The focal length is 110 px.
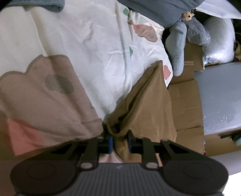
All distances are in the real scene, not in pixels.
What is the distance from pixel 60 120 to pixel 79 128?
0.02 metres

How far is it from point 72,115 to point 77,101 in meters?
0.02

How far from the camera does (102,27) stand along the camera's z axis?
0.16 m

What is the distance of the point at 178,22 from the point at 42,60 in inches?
22.47

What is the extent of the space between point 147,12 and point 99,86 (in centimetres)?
37.1

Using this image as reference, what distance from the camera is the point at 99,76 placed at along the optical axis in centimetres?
14.1

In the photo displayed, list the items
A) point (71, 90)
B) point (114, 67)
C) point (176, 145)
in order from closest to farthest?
point (176, 145) → point (71, 90) → point (114, 67)

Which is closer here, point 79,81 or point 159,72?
point 79,81

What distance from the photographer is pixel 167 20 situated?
32.9 centimetres

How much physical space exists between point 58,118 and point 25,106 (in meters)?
0.03

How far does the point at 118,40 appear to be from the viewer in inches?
7.37

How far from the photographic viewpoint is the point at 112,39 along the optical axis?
0.17 metres

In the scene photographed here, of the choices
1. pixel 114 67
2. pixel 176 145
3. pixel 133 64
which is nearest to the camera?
pixel 176 145

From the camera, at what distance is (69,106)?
0.10m

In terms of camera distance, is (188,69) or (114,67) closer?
(114,67)

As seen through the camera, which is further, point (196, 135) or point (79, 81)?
point (196, 135)

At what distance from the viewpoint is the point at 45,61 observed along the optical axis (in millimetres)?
82

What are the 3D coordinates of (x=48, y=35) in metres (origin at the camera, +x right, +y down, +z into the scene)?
(-0.075, -0.075, 0.080)

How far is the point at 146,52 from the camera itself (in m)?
0.31

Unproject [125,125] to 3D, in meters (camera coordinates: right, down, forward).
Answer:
(0.008, 0.026, 0.151)

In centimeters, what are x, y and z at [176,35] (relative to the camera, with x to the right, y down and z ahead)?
(24.8, -30.7, 36.5)

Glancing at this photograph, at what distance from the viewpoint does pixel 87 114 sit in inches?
4.75

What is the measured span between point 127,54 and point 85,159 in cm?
19.4
